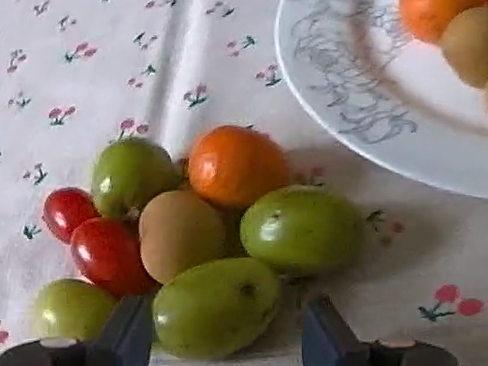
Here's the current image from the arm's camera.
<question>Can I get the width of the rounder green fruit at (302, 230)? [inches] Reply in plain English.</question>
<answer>A grasp on the rounder green fruit at (302, 230) requires a jaw opening of about 1.4 inches.</answer>
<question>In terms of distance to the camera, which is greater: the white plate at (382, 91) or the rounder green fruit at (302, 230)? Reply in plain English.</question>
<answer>Of the white plate at (382, 91) and the rounder green fruit at (302, 230), the more distant from the viewpoint is the white plate.</answer>
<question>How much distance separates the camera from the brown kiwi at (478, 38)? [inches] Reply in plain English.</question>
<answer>The camera is separated from the brown kiwi at (478, 38) by 8.3 inches.</answer>
